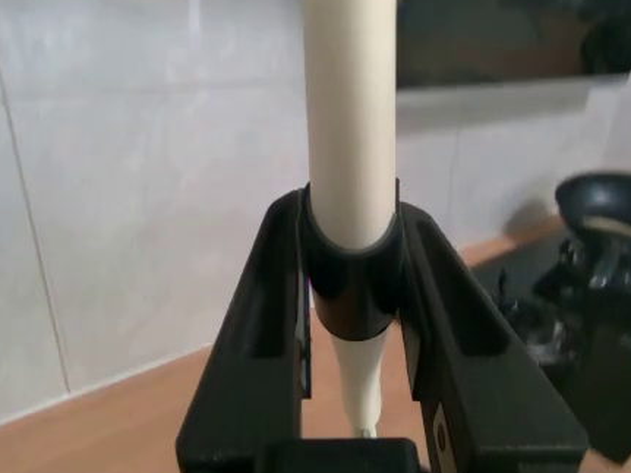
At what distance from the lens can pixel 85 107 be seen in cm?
55.2

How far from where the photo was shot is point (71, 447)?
564mm

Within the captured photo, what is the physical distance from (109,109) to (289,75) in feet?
0.89

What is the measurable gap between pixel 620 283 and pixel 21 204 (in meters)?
0.96

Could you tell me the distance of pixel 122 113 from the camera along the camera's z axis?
1.904 feet

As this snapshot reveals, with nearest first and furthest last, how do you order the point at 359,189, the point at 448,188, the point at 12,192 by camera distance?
the point at 359,189 < the point at 12,192 < the point at 448,188

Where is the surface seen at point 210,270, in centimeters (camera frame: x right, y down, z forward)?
(-16.8, 5.3, 74.9)

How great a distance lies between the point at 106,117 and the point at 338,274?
558 mm

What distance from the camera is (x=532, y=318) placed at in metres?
0.76

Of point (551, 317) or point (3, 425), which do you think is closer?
point (3, 425)

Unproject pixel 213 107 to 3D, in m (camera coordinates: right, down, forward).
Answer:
(-0.143, -0.179, 0.655)

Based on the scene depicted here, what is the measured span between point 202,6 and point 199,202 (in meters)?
0.26

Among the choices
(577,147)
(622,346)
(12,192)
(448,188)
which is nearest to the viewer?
(12,192)

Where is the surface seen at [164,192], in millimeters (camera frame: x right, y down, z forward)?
(-210, -61, 654)

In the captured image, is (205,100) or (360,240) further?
(205,100)

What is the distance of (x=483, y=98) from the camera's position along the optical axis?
90.8 centimetres

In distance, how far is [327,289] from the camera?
0.10 m

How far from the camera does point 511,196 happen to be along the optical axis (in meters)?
1.08

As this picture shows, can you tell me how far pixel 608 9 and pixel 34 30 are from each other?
98.6 cm

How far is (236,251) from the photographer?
2.519ft

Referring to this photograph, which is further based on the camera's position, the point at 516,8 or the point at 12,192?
the point at 516,8

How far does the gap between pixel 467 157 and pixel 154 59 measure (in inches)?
23.70

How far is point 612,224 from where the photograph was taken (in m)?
0.95
